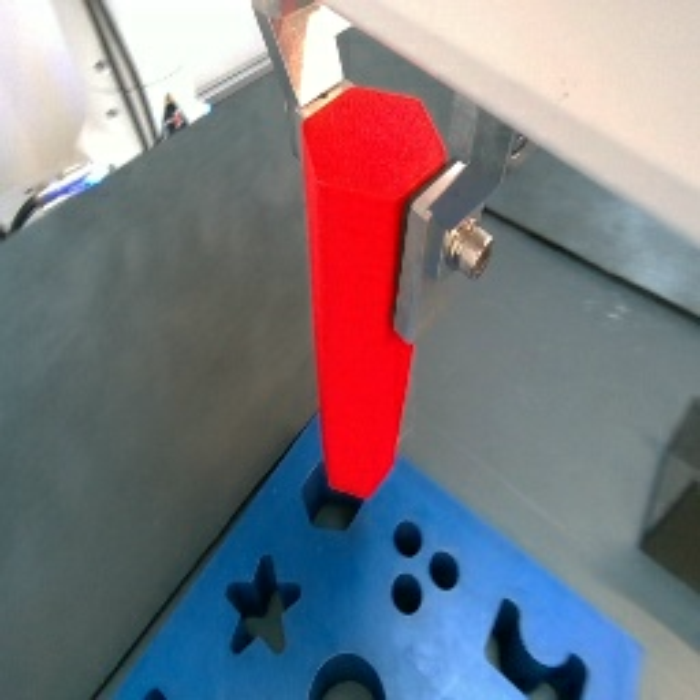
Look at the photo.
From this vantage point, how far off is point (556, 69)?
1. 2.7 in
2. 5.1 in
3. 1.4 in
1. 2.7 in
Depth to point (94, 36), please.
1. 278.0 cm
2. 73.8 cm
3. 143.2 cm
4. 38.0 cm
4. 38.0 cm
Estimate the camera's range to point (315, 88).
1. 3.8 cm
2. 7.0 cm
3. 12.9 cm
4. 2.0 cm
3. 12.9 cm
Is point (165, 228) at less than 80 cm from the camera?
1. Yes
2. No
1. Yes
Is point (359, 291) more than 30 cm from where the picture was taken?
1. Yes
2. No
2. No
